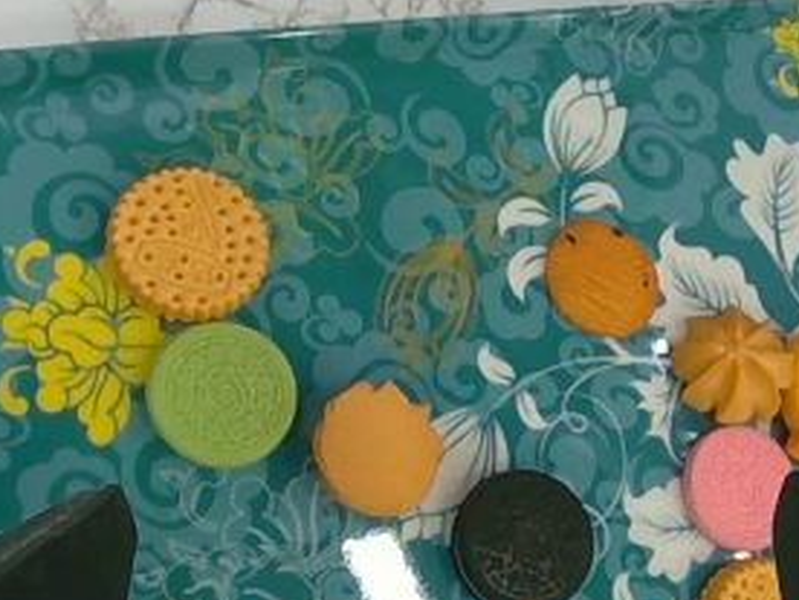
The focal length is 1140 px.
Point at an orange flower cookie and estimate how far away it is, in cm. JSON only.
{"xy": [736, 366], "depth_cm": 38.9}
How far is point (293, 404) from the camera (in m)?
0.346
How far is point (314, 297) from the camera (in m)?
0.364
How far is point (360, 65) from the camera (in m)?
0.389
